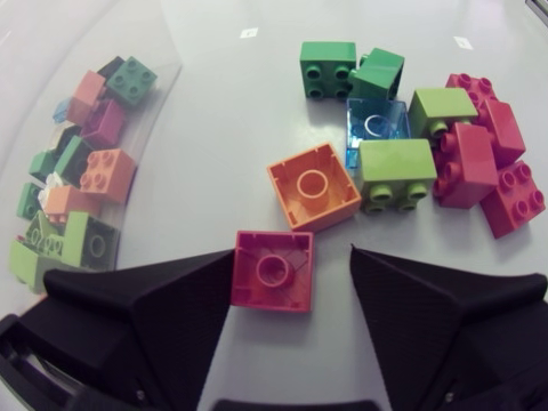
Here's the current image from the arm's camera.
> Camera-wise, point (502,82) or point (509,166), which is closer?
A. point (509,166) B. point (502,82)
A.
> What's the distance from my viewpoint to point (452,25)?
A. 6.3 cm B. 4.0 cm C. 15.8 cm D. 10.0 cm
C.
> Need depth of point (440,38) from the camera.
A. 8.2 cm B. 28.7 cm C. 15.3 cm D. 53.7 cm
C.
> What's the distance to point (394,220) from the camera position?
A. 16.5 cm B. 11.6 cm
B.
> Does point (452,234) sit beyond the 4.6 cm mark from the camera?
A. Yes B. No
A.
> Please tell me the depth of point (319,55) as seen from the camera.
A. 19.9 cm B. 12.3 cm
B.
